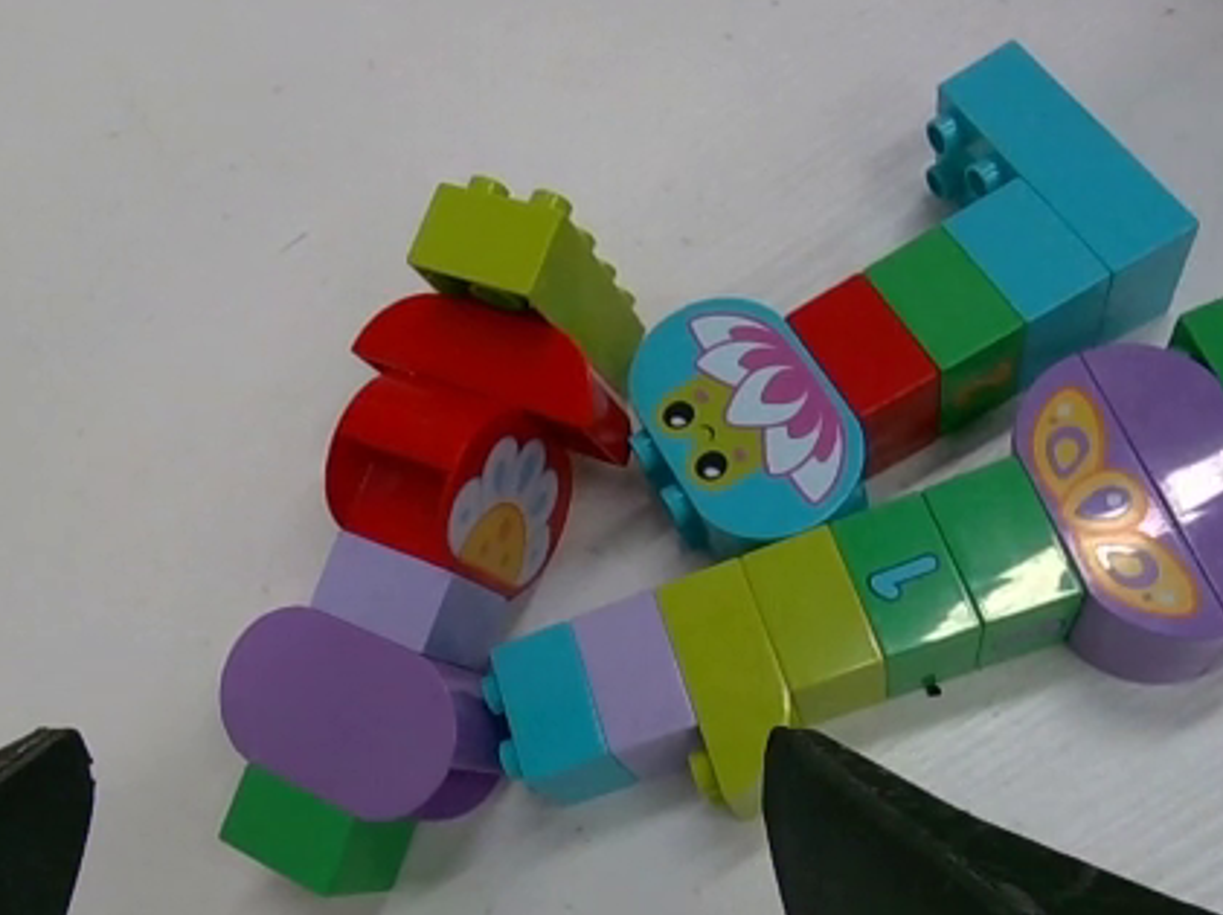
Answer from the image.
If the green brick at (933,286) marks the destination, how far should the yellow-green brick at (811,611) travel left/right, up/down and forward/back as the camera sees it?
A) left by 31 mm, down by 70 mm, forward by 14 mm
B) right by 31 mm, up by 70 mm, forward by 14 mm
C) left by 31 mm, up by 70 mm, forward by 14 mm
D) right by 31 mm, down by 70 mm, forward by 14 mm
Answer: B)
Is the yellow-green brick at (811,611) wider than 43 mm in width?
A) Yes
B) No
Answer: B)
